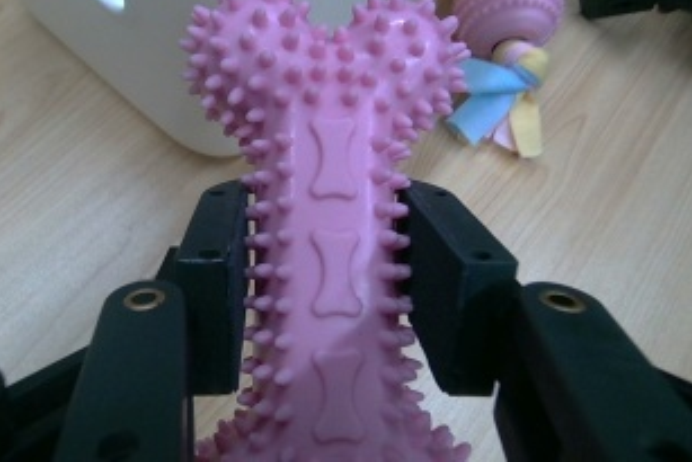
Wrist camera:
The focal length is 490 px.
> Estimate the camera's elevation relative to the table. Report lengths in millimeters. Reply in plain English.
The lens's height over the table is 223 mm.
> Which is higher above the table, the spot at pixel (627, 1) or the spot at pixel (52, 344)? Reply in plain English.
Of the spot at pixel (627, 1) and the spot at pixel (52, 344), the spot at pixel (627, 1) is higher.
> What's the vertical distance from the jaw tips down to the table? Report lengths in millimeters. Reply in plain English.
To bring its tips level with the table, the hand must descend 118 mm.
